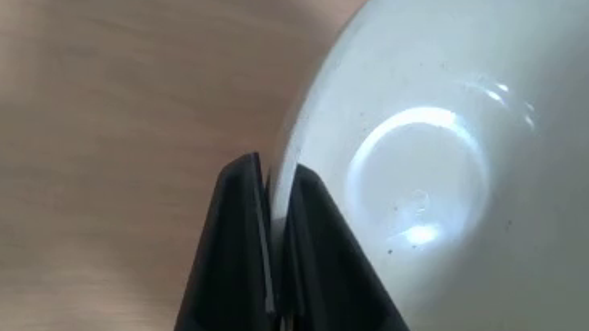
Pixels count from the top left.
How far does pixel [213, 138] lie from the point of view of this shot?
17.3 centimetres from the camera.

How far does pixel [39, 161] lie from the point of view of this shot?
13.9 centimetres from the camera.

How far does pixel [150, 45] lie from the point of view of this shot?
17.3 centimetres from the camera.

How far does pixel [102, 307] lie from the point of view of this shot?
13.5 centimetres from the camera.

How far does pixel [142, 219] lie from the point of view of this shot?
15.0 centimetres from the camera.

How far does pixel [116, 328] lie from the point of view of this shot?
13.5 centimetres from the camera.

